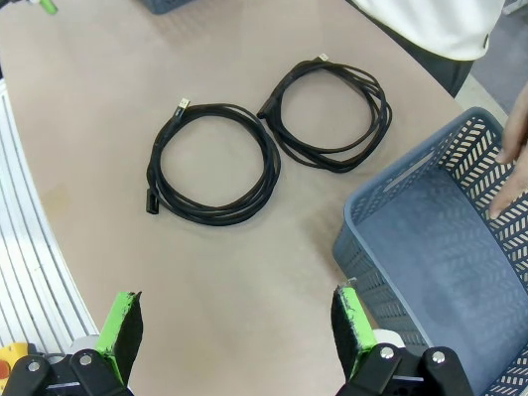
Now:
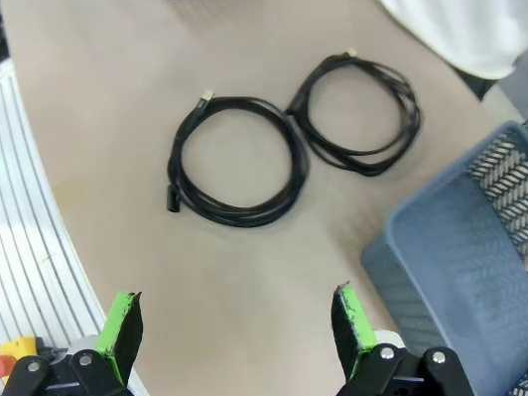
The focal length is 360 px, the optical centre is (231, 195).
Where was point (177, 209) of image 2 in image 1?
[156, 211]
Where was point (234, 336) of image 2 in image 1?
[213, 331]
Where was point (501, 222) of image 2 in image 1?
[476, 211]
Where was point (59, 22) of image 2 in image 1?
[47, 42]
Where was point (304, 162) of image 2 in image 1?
[276, 162]
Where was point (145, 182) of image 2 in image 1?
[126, 187]
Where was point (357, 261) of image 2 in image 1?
[330, 254]
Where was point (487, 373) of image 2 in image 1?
[473, 364]
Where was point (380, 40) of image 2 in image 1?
[350, 44]
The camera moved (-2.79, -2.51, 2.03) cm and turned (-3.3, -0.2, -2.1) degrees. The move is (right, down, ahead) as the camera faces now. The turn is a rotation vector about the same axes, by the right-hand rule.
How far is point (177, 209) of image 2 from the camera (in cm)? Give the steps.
Match in image 1: (156, 211)
Lens distortion: small
Without the rotation = (156, 211) rotated by (3.3, 0.2, 2.1) degrees = (157, 188)
Parallax in y = 188 − 209 = -21 px
Pixels from centre = 188 − 195 = -7 px
Depth = (focal length × move down − pixels from centre × move ahead) / parallax = (360 × (-2.51) − (-7) × 2.03) / (-21) = (-903.6 − (-14.21)) / (-21) = -889.39 / (-21) = 42.4 cm
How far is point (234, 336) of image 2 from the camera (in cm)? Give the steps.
Match in image 1: (213, 331)
Lens distortion: too large to triangulate
Depth by eye ≈ 37.4 cm
